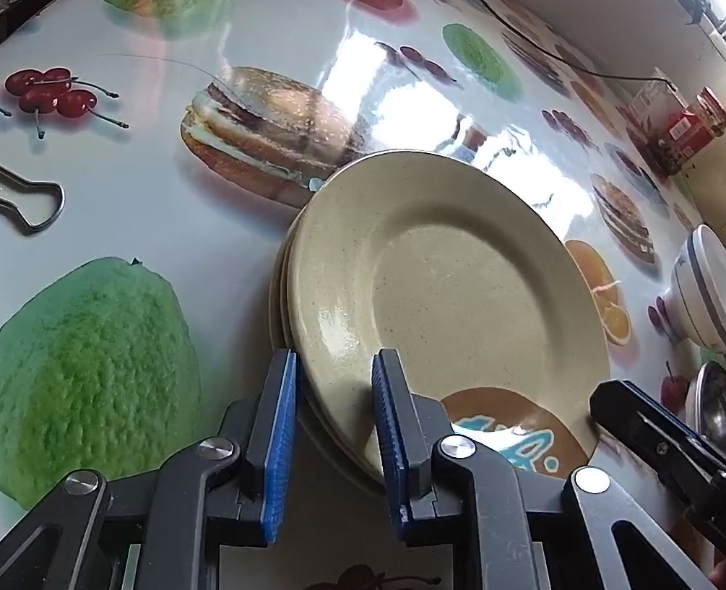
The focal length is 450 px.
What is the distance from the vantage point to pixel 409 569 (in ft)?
0.454

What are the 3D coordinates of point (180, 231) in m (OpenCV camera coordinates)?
(-0.067, -0.023, 0.152)

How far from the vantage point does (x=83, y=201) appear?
137 mm

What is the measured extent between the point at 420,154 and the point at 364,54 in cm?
13.0

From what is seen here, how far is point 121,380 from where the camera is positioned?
0.401ft

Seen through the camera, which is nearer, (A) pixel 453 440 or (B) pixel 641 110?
(A) pixel 453 440

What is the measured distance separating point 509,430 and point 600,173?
313 millimetres

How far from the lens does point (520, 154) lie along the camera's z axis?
0.294 metres

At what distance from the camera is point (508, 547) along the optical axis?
0.058 metres

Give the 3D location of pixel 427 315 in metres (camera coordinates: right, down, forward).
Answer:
(0.023, 0.007, 0.159)

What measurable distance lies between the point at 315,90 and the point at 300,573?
222 millimetres

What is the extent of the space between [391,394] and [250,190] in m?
0.111

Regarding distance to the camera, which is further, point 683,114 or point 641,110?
point 641,110

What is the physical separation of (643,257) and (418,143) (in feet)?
0.797

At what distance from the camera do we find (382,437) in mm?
97

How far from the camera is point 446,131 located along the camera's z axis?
10.23 inches

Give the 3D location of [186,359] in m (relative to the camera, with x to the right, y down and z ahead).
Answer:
(-0.057, 0.022, 0.136)

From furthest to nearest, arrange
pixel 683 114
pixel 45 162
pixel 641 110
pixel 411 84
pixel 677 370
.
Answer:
pixel 641 110
pixel 683 114
pixel 677 370
pixel 411 84
pixel 45 162

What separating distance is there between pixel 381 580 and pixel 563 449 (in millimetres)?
83

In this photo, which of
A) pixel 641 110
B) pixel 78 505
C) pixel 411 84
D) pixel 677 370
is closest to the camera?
pixel 78 505

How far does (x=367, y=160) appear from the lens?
16.0cm

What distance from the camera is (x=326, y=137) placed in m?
0.207

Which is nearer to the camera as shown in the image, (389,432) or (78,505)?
(78,505)
